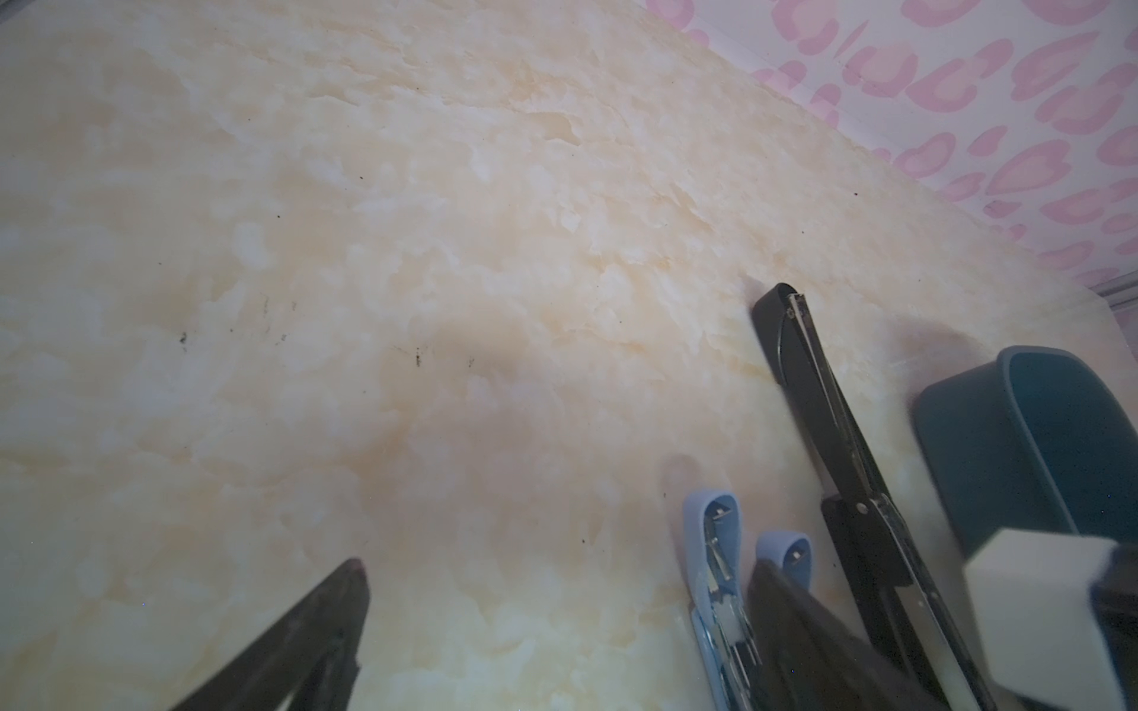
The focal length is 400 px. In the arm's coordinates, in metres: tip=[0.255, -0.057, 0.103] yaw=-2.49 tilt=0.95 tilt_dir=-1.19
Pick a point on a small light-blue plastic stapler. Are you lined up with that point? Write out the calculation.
Small light-blue plastic stapler: pixel (714, 542)
Where the gripper would land, going straight down: (471, 569)
Gap right in the image ≈ 0.116 m
Gap up in the image ≈ 0.010 m
Image right, in the arm's axes = (cos(yaw), sin(yaw)) = (cos(-2.49), sin(-2.49)) = (-0.795, -0.606)
Image up, in the arm's axes = (-sin(yaw), cos(yaw)) = (0.606, -0.795)
Move = gap right × image right + gap up × image up = 0.116 × (-0.795, -0.606) + 0.010 × (0.606, -0.795) = (-0.086, -0.078) m
Target = tip + move = (0.255, -0.057) + (-0.086, -0.078) = (0.169, -0.135) m
Length of the move = √((-0.086)² + (-0.078)²) = 0.116 m
Lined up (within 0.02 m)? 0.116 ≥ 0.02, so no
